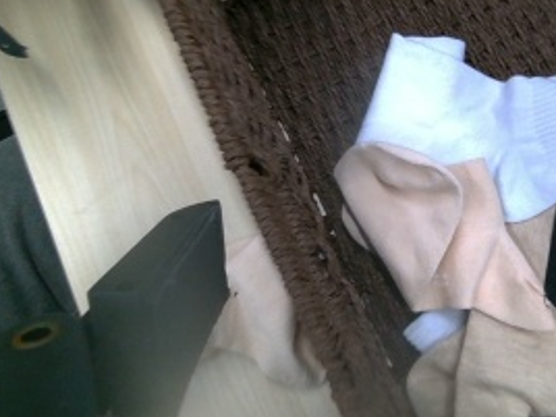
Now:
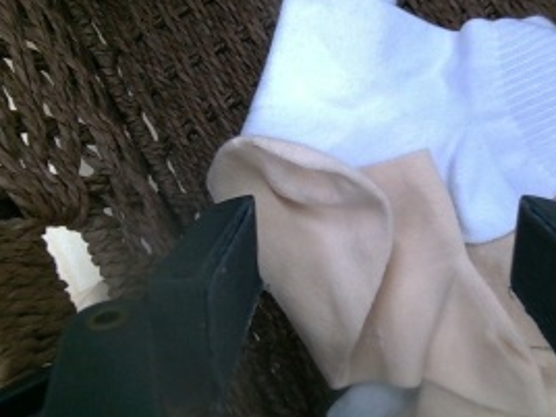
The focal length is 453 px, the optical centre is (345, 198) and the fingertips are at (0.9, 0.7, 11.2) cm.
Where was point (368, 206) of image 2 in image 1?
[448, 190]
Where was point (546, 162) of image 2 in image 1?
out of view
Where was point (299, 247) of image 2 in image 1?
[395, 216]
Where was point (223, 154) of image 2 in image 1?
[351, 152]
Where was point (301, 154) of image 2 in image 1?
[409, 154]
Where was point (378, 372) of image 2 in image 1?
[442, 302]
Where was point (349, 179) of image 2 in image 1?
[439, 171]
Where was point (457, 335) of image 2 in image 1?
[497, 278]
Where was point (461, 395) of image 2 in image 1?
[497, 318]
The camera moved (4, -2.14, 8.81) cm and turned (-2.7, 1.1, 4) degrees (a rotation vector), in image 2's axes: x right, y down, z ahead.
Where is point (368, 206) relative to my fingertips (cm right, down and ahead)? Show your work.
Match in image 1: (448, 190)
Lens distortion: small
With the camera's turn undone = (448, 190) rotated by (2.7, -1.1, -4) degrees = (438, 162)
Parallax in x = 438 - 368 = 70 px
Pixels from centre = 438 - 345 = 93 px
Depth = (focal length × move right - pixels from centre × move ahead) / parallax = (453 × 4 - 93 × 8.81) / 70 = (1812 - 819.33) / 70 = 992.67 / 70 = 14.2 cm
Right of the camera = (x - centre x) × depth / focal length = (368 - 345) × 14.2 / 453 = 0.7 cm
Down from the camera = (y - centre y) × depth / focal length = (206 - 198) × 14.2 / 453 = 0.3 cm
From the fingertips = (right, down, depth) - fingertips = (0.7, 0.3, 14.2) - (0.9, 0.7, 11.2) = (-0.2, -0.4, 3.0) cm
Would the fingertips close on that exact spot? no
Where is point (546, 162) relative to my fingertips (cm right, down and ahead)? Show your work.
Match in image 1: out of view, so can't triangulate
Depth ≈ 16.4 cm
Right of the camera = (x - centre x) × depth / focal length = (546 - 345) × 16.4 / 453 = 7.3 cm
Down from the camera = (y - centre y) × depth / focal length = (162 - 198) × 16.4 / 453 = -1.3 cm
From the fingertips = (right, down, depth) - fingertips = (7.3, -1.3, 16.4) - (0.9, 0.7, 11.2) = (6.4, -2.0, 5.2) cm
Would the fingertips close on that exact spot? no
